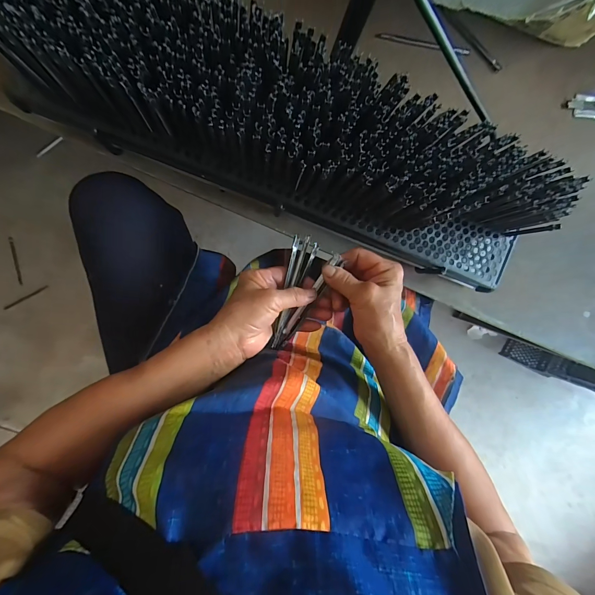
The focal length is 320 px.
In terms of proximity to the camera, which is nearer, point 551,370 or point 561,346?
point 561,346

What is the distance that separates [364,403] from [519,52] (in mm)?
552

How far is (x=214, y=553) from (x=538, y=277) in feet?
1.820

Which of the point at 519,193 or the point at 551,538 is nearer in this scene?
the point at 519,193

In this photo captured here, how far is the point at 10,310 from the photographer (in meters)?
0.910

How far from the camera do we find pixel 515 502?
126.9 cm

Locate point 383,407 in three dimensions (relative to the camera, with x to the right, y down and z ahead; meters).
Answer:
(0.098, 0.126, 0.363)

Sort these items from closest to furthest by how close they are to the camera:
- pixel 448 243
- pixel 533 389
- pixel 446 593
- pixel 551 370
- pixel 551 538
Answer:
pixel 446 593
pixel 448 243
pixel 551 370
pixel 533 389
pixel 551 538

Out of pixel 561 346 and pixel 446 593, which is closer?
pixel 446 593

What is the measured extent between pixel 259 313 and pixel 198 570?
0.651 feet

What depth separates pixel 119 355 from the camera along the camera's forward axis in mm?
420

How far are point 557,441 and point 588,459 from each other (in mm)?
144

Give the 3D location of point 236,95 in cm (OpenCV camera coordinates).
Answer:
(-5.3, -17.7, 27.8)

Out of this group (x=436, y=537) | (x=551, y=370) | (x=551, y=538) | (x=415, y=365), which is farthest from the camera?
(x=551, y=538)

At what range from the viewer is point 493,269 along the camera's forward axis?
1.392 feet

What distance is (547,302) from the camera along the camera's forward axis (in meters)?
0.501

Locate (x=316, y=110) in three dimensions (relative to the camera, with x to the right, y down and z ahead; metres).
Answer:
(0.017, -0.171, 0.289)

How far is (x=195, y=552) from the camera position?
0.540 feet

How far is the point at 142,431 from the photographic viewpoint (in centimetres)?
23.7

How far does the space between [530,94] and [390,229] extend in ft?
1.077

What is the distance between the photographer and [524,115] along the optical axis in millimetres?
471

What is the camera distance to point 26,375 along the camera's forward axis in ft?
3.165
